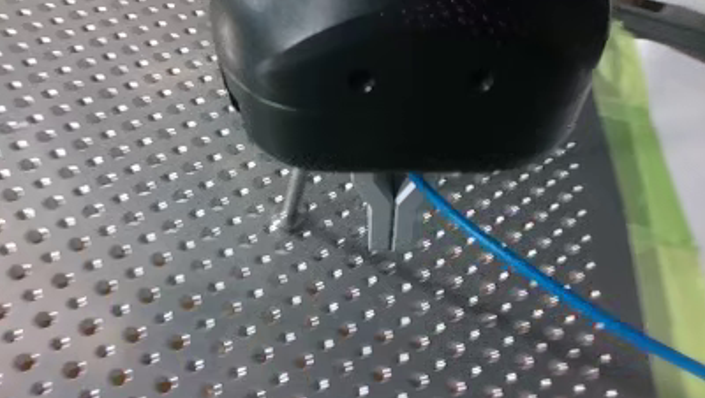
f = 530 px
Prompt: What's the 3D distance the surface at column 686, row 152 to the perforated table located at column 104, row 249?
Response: 42cm

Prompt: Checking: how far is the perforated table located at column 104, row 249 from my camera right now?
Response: 27cm

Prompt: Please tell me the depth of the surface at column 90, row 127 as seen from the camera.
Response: 31cm

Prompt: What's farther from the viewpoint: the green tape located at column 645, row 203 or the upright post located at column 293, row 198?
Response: the green tape

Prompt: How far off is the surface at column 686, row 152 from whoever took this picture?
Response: 42cm

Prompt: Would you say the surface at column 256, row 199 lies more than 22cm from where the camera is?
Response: yes

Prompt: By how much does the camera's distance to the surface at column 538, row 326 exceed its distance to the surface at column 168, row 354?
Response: 6cm

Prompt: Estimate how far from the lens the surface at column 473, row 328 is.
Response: 29cm

